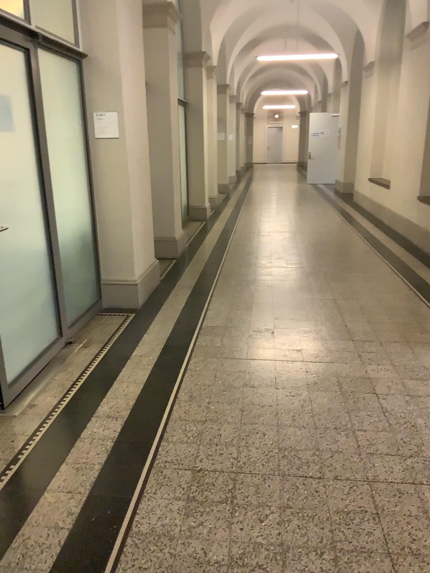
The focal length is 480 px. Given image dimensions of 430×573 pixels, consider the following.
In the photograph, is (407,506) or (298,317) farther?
(298,317)

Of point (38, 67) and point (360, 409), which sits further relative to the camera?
point (38, 67)

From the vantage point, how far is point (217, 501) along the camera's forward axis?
205cm

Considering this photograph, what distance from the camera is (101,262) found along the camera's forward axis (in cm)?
450

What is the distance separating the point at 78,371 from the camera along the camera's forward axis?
10.6 feet

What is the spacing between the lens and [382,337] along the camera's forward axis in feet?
12.2

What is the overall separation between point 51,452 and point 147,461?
0.50m

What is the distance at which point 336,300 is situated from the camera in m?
4.54

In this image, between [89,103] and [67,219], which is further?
[89,103]

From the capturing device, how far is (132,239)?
14.4 feet

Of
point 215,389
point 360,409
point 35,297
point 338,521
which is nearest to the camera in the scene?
point 338,521

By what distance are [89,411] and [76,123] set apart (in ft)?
8.08

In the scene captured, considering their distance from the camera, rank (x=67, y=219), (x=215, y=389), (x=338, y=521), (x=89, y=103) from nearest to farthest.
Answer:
(x=338, y=521), (x=215, y=389), (x=67, y=219), (x=89, y=103)

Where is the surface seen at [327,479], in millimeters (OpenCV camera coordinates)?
(515, 907, 2170)

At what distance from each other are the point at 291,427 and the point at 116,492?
3.21 ft

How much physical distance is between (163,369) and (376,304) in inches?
87.9

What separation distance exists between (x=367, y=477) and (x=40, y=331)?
7.39 ft

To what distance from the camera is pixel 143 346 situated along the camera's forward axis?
3.62 m

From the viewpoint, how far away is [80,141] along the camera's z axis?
4145mm

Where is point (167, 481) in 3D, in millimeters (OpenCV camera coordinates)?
(-210, 919, 2174)

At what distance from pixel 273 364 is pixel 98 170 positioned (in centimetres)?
230

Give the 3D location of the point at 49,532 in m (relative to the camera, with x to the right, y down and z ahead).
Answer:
(-0.65, 1.00, 1.89)

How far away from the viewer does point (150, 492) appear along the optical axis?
2.11 meters
